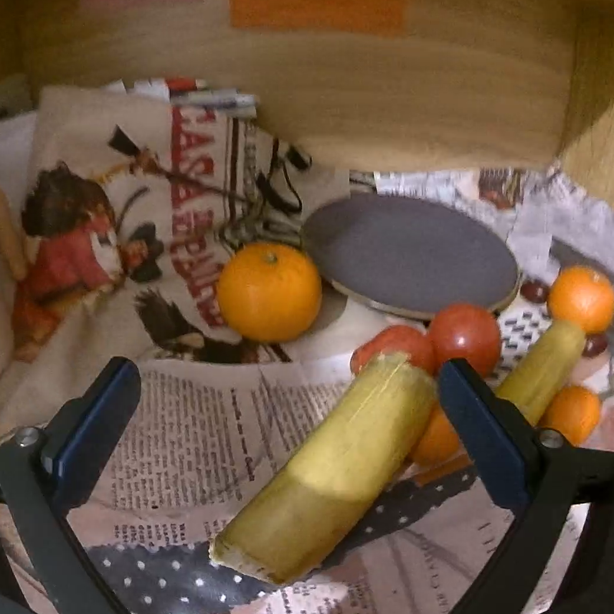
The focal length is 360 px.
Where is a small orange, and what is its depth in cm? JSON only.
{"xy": [270, 285], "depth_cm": 21.0}
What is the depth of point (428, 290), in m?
0.265
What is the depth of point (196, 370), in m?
0.198
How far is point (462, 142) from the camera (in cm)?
45.3
